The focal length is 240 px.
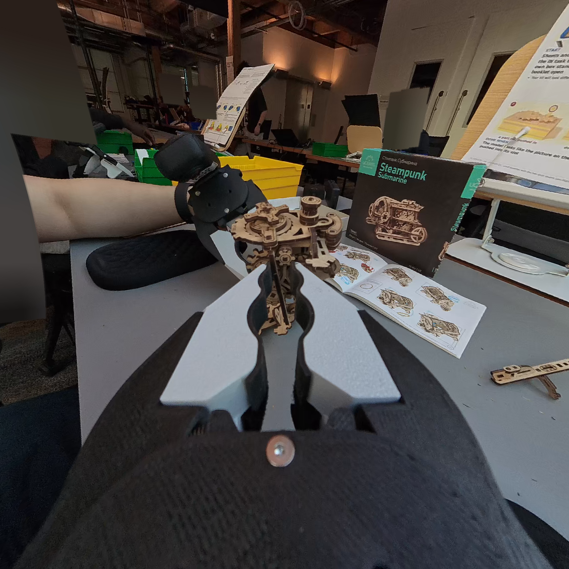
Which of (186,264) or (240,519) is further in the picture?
(186,264)

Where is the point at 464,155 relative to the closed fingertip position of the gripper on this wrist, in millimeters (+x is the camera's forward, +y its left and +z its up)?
(278, -326, 220)

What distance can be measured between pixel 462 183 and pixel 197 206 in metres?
0.349

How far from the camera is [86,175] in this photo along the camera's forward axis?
2.657 ft

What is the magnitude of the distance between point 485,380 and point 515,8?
5.153 metres

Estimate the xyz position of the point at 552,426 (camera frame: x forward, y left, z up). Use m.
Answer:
(0.203, -0.227, -0.121)

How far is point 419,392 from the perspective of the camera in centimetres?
6.5

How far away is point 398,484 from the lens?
0.149ft

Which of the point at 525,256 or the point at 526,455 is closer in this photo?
the point at 526,455

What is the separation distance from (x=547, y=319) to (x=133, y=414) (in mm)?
483

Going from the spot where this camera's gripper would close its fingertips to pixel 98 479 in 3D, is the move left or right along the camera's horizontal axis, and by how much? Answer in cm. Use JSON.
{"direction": "left", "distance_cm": 3.7}

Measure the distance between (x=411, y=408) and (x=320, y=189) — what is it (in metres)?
0.797

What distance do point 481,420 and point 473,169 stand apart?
0.966 feet

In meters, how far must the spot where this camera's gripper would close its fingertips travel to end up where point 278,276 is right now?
0.009

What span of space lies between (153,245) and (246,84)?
47.67 inches

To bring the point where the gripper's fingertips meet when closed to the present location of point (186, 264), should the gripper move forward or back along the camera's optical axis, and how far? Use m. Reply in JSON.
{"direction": "forward", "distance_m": 0.200}

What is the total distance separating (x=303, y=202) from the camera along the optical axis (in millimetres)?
147

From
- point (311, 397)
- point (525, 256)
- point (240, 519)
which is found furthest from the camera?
point (525, 256)

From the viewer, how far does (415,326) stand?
0.960ft

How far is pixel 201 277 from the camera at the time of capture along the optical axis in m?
0.350

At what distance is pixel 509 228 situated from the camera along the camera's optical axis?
113.8cm

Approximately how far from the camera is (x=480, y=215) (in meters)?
1.314

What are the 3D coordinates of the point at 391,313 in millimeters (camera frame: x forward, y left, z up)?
(304, -137, -38)

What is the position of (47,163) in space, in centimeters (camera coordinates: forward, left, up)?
(81.6, 81.0, 41.4)

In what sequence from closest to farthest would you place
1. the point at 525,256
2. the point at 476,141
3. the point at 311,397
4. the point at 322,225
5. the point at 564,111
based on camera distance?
1. the point at 311,397
2. the point at 322,225
3. the point at 564,111
4. the point at 476,141
5. the point at 525,256

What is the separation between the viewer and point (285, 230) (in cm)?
15.0

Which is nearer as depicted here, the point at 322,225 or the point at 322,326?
the point at 322,326
